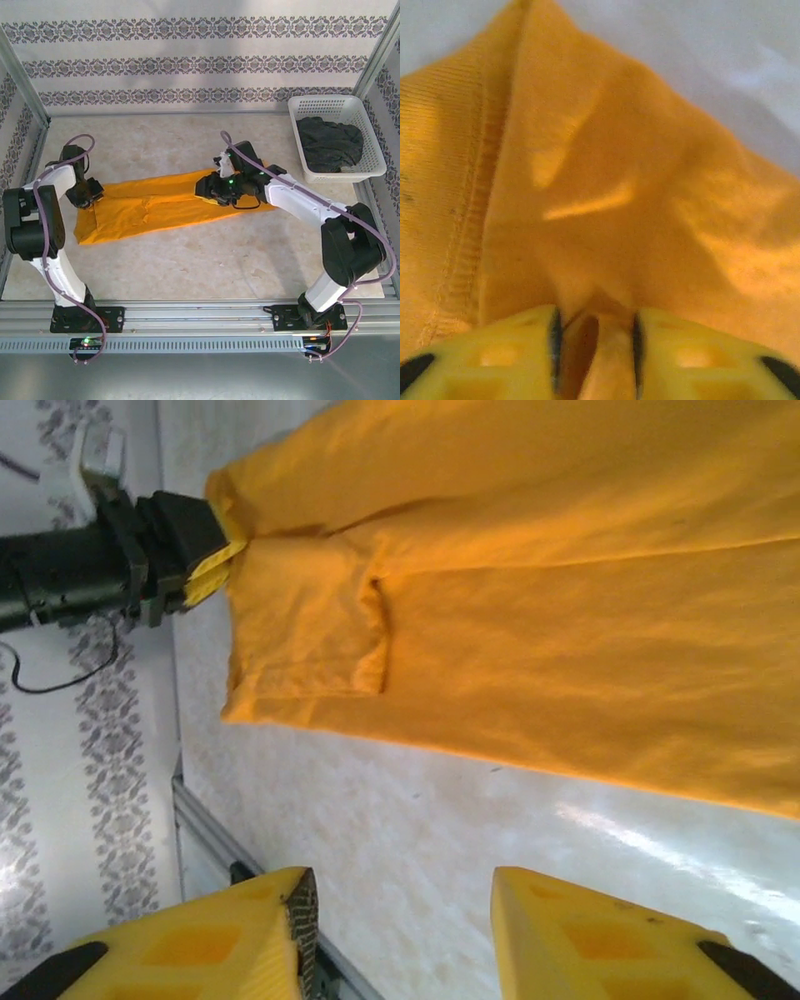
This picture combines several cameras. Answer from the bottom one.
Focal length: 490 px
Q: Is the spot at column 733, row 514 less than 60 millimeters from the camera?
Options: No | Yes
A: No
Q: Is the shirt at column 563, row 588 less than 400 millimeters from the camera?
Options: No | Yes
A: Yes
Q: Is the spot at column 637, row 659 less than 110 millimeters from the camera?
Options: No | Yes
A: No
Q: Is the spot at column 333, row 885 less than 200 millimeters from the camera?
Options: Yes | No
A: No
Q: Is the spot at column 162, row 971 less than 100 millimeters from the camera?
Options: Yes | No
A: Yes
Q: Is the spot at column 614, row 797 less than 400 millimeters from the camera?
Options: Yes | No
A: Yes
